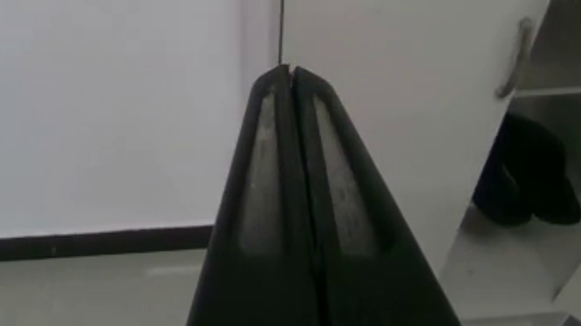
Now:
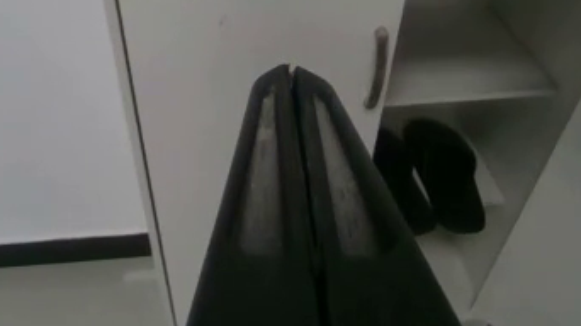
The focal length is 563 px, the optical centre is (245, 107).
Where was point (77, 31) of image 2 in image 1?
[178, 23]
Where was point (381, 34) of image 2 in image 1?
[525, 25]
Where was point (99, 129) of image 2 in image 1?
[186, 121]
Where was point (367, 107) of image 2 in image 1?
[499, 97]
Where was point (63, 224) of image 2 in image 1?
[139, 215]
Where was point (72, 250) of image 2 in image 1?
[145, 241]
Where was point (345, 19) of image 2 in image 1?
[494, 10]
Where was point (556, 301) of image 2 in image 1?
out of view
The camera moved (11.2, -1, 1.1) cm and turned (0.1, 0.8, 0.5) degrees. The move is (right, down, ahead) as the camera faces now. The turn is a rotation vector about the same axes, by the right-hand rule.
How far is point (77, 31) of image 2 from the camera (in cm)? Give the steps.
Match in image 1: (178, 23)
Lens distortion: small
Without the rotation = (178, 23) rotated by (-0.1, -0.8, -0.5) degrees = (169, 24)
Parallax in x = 169 - 77 = 92 px
Pixels from centre = 169 - 245 = -76 px
Depth = (focal length · move right - pixels from centre · move ahead) / parallax = (563 · 11.2 - (-76) · 1.1) / 92 = (6305.6 - (-83.6)) / 92 = 6389.2 / 92 = 69.4 cm
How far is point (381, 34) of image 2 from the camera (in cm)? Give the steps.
Match in image 1: (525, 25)
Lens distortion: small
Without the rotation = (525, 25) rotated by (-0.1, -0.8, -0.5) degrees = (514, 24)
Parallax in x = 514 - 381 = 133 px
Pixels from centre = 514 - 245 = 269 px
Depth = (focal length · move right - pixels from centre · move ahead) / parallax = (563 · 11.2 - 269 · 1.1) / 133 = (6305.6 - 295.9) / 133 = 6009.7 / 133 = 45.2 cm
